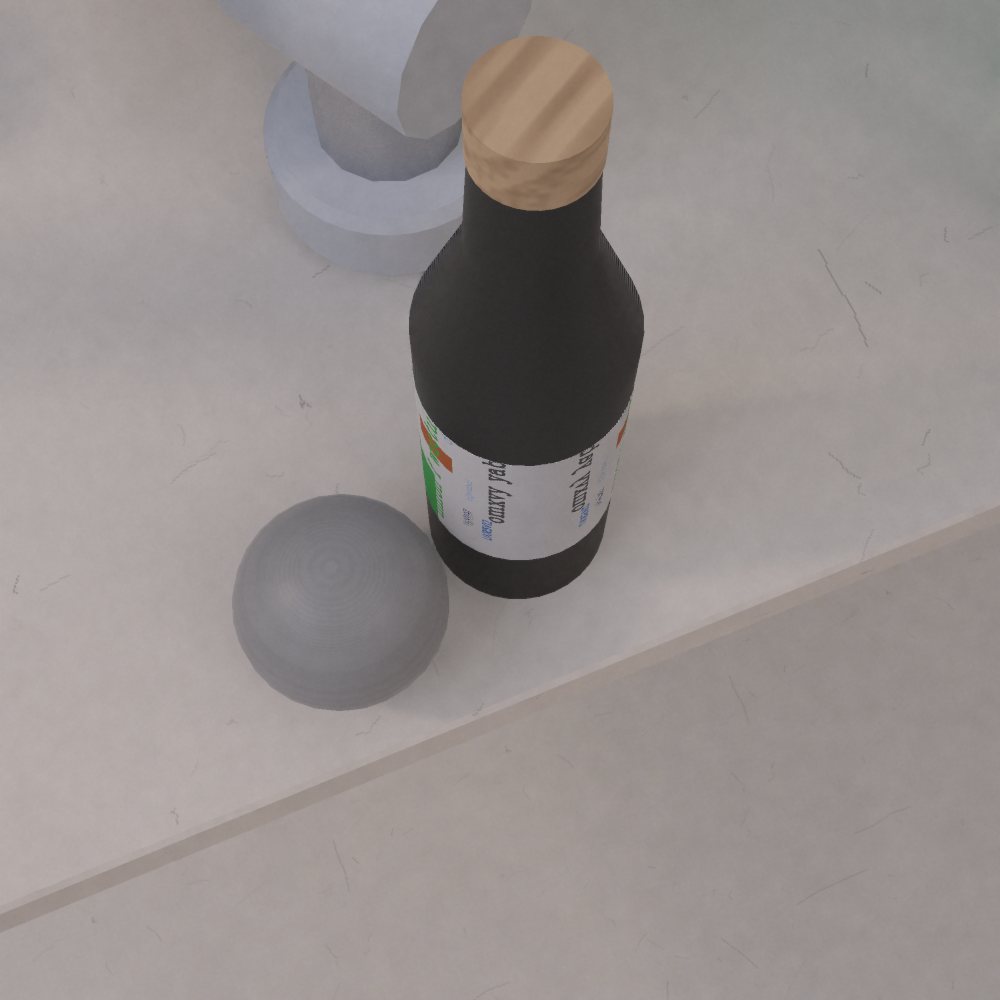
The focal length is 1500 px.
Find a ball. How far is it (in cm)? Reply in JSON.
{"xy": [340, 602], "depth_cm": 43.1}
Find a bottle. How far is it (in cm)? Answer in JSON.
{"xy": [526, 329], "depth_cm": 34.7}
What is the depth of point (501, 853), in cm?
122.4
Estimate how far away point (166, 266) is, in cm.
54.6
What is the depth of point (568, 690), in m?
0.504
